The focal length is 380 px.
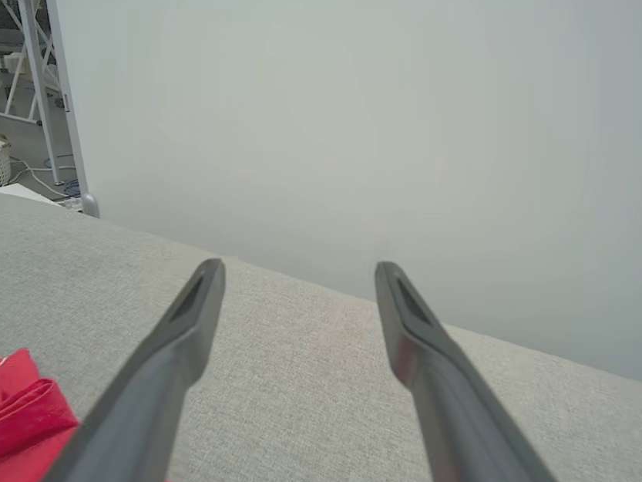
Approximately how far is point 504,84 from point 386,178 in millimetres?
188

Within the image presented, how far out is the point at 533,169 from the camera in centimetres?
50.5

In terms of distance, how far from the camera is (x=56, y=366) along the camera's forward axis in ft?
0.90

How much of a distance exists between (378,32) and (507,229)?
0.32m

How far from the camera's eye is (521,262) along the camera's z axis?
0.56 metres

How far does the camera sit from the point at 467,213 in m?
0.56

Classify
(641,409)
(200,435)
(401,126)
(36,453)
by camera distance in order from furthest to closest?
1. (401,126)
2. (641,409)
3. (200,435)
4. (36,453)

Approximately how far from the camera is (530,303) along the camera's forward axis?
0.59 meters

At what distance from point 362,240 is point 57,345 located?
45.4 cm

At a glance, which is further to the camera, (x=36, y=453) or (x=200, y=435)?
(x=200, y=435)

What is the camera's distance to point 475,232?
22.31 inches

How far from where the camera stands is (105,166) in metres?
0.76

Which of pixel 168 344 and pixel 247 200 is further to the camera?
pixel 247 200

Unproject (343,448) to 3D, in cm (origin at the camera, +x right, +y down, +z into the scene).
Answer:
(1.5, 14.1, 26.0)

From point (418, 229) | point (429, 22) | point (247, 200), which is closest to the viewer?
point (429, 22)

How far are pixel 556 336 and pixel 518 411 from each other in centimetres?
33.9

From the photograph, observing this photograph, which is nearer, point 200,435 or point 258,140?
point 200,435

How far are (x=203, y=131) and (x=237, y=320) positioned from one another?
412mm

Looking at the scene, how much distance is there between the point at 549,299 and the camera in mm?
576

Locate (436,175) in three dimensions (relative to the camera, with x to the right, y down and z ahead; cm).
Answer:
(16.1, -9.2, 54.8)

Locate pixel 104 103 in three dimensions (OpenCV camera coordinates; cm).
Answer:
(-42.2, -26.8, 69.1)

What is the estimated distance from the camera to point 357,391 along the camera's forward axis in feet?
1.00

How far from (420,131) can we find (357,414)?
38.4cm
